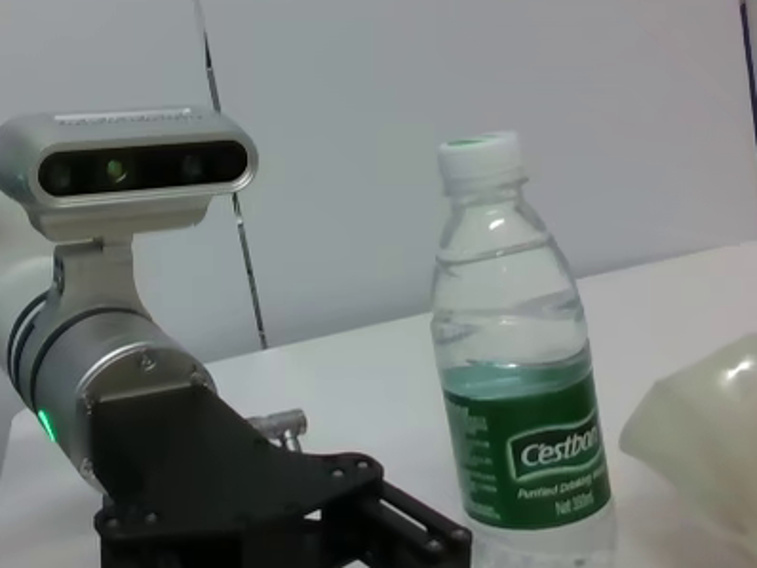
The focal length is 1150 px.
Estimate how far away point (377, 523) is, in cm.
32.8
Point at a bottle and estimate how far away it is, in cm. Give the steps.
Location: (518, 386)
Endpoints: (438, 377), (590, 352)
Span in the image = sqrt((590 - 438)^2 + (377 - 352)^2) = 154 px
True span ≈ 5.9 cm
Distance = focal length * true span / span in the image = 1150 * 5.9 / 154 = 44.1 cm
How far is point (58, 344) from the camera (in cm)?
42.7
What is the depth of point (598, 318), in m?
0.789
